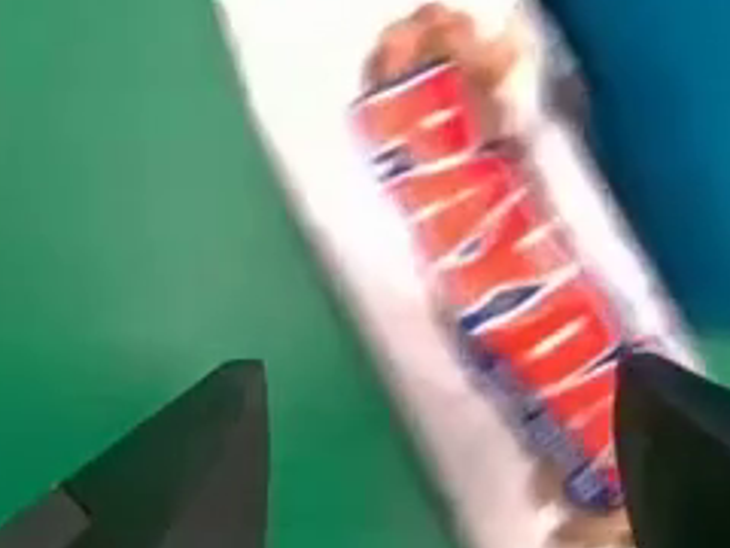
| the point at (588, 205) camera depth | 13 centimeters |
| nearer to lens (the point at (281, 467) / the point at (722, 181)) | the point at (722, 181) |
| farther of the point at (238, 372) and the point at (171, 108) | the point at (171, 108) |
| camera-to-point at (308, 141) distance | 14 centimeters |
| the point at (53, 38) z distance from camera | 13 centimeters |
